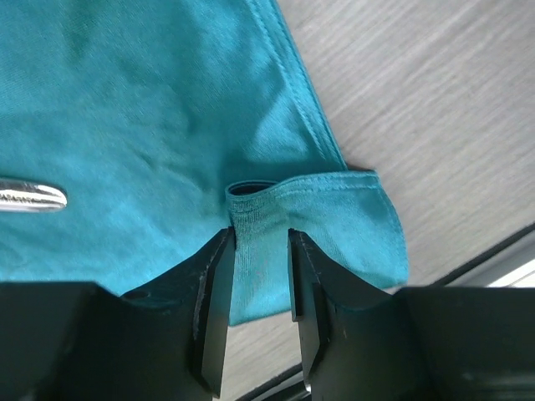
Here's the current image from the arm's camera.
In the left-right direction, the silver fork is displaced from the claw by ten centimetres to the left.
